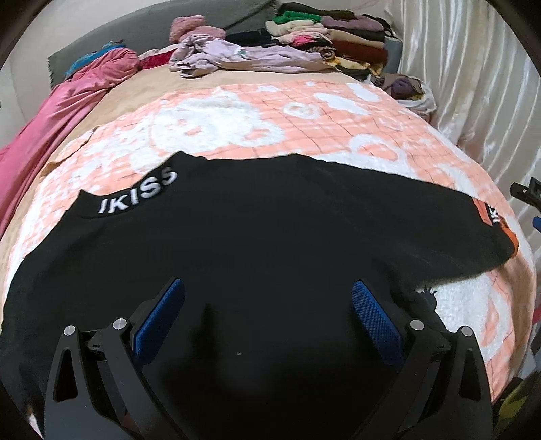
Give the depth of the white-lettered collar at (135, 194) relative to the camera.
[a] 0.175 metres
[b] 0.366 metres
[a] 0.175 metres
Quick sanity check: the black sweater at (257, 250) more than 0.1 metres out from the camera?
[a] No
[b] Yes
[b] Yes
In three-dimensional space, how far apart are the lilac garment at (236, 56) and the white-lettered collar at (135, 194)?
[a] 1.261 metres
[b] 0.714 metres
[b] 0.714 metres
